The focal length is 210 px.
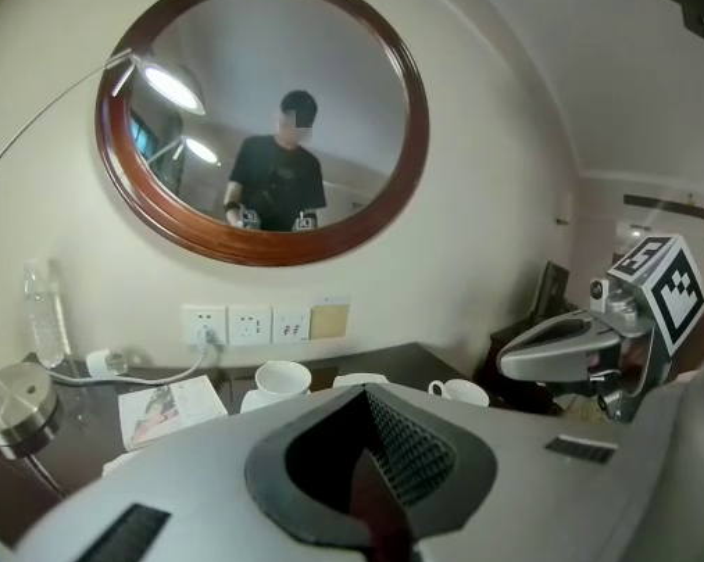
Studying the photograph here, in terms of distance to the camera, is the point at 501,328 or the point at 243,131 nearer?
the point at 243,131

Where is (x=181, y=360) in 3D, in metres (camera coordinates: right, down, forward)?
(-0.375, 0.174, 0.376)

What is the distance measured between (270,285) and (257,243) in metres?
0.10

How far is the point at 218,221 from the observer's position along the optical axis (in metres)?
0.35

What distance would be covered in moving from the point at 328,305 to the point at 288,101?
47.7cm

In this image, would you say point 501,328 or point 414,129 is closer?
point 414,129

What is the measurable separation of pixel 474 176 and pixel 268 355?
3.007 ft

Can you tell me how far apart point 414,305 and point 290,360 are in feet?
1.37

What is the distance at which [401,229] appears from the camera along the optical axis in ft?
1.90

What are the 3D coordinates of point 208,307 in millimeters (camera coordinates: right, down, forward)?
(-294, 55, 388)

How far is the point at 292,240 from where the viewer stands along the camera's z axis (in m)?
0.42

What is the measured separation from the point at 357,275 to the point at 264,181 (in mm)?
311

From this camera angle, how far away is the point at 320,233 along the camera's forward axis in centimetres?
44.9

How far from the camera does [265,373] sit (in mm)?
307

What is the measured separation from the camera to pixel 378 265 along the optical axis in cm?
57.0

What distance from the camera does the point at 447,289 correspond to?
750mm

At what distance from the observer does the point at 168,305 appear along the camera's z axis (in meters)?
0.35

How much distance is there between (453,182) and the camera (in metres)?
0.64

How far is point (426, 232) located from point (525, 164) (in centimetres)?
98.1

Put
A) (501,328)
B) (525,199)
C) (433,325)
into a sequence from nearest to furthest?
(433,325)
(525,199)
(501,328)

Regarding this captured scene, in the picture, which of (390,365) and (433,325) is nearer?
(390,365)

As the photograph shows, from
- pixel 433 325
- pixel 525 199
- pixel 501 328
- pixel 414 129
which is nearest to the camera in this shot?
pixel 414 129

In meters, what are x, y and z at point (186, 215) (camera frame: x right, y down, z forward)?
(-0.298, -0.116, 0.316)
